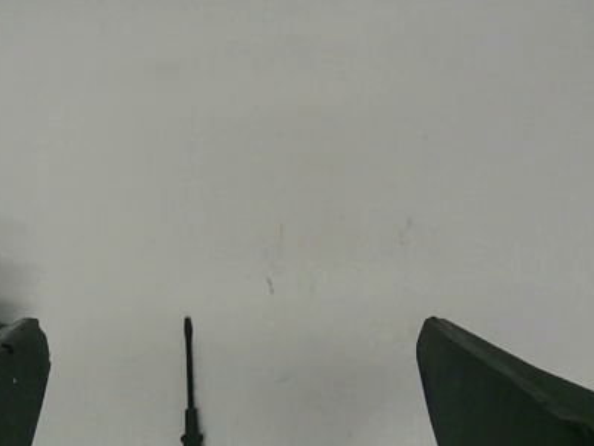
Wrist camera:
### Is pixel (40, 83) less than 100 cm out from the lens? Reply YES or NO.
YES

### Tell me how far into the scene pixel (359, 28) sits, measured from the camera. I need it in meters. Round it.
approximately 0.54 m

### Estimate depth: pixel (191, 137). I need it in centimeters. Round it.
approximately 51 cm

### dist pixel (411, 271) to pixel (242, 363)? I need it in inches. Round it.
approximately 5 in

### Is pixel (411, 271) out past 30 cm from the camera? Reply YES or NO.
YES

